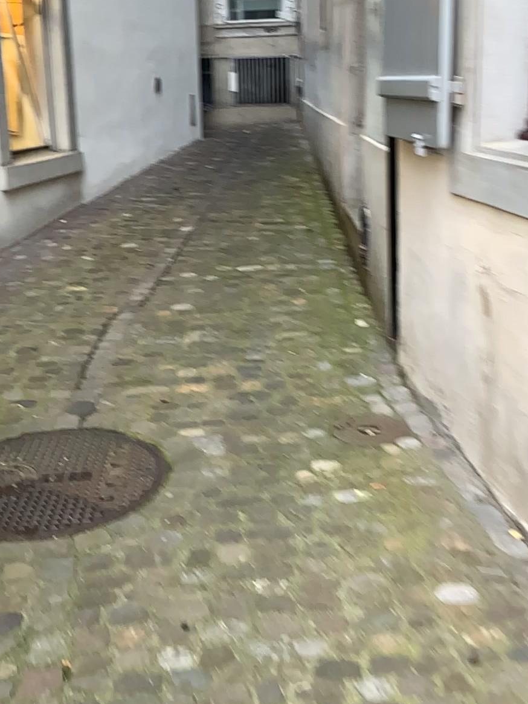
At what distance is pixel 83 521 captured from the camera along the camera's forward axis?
2.78 m

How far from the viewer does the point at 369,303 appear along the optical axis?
4.46 m

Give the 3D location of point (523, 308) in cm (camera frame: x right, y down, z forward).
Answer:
(67, -11, 251)

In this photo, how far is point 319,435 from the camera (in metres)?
3.29

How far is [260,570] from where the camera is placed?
251cm

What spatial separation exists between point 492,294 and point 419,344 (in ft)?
2.69

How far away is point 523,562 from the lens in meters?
2.51

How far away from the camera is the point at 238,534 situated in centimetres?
268

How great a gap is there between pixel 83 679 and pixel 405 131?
76.1 inches

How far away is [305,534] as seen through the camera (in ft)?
8.76

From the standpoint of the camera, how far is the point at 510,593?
2383 millimetres

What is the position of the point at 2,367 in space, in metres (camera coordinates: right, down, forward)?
(-1.07, 0.06, 3.97)

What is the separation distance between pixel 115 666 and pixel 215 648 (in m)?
0.22

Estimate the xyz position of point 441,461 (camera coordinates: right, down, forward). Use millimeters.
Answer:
(554, 340, 3072)

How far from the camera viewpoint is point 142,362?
400 cm
